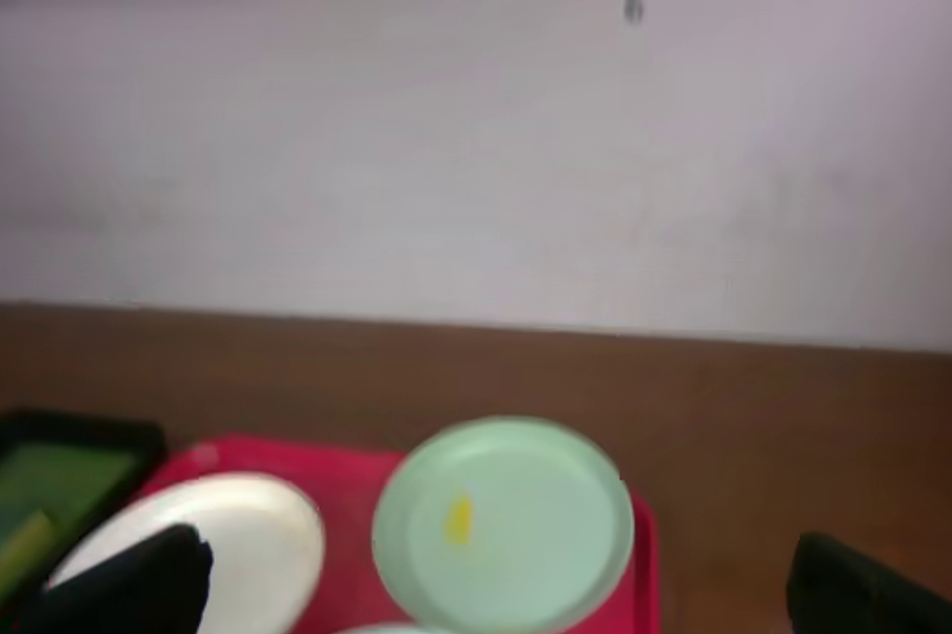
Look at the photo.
Which vertical edge of the frame is not the closest one to the tray at pixel 648,565, right or left?
left
Measuring sideways from the white plate at pixel 228,546, which edge of the frame, right or left, could a ruler reach in the shortest distance?
left
If the tray at pixel 648,565 were knocked straight sideways toward the farther of the photo's left and right edges, which edge would it head for, right or left?
left
